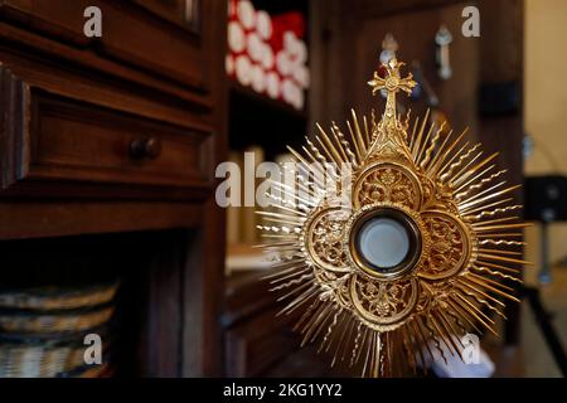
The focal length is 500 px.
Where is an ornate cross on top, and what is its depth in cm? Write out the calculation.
Pixel: (391, 86)
Edges: (388, 120), (393, 58)
Size in the image = √((393 − 388)² + (120 − 58)²) = 62 px
Physical size ≈ 7.6 cm
Distance from the camera = focal length × physical size ÷ size in the image = 500 × 7.6 ÷ 62 = 61.3 cm
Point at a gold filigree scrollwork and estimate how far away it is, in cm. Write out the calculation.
Pixel: (387, 187)
Edges: (354, 187), (420, 187)
Size in the image = 420 − 354 = 66 px
Physical size ≈ 7.9 cm
Distance from the camera = focal length × physical size ÷ size in the image = 500 × 7.9 ÷ 66 = 59.8 cm
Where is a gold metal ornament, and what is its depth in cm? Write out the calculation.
Pixel: (402, 207)
Edges: (392, 373), (395, 58)
Size in the image = √((395 − 392)² + (373 − 58)²) = 315 px
Physical size ≈ 38.9 cm
Distance from the camera = focal length × physical size ÷ size in the image = 500 × 38.9 ÷ 315 = 61.7 cm
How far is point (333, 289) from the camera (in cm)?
62.3
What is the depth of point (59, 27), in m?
0.745
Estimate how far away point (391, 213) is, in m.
0.589
